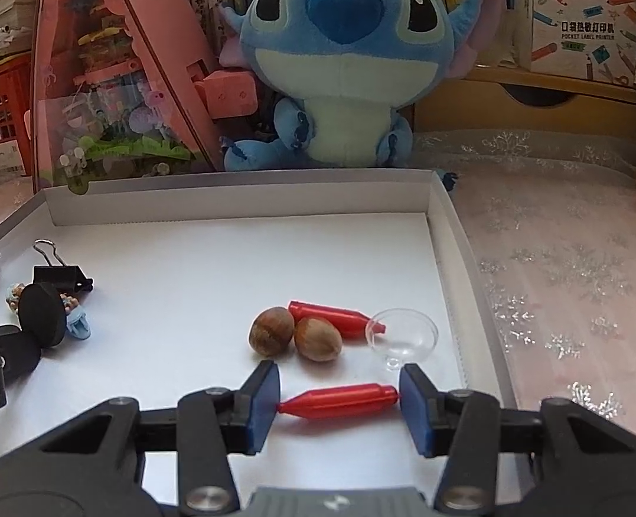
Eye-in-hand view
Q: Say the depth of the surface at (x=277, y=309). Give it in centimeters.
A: About 19.6 cm.
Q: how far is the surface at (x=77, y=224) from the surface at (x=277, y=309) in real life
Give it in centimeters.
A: About 21.2 cm.
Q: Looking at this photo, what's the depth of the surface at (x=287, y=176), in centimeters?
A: About 28.5 cm.
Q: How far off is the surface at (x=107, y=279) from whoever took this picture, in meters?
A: About 0.247 m.
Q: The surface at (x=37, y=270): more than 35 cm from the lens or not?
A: No.
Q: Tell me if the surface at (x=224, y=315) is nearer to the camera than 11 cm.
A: No.
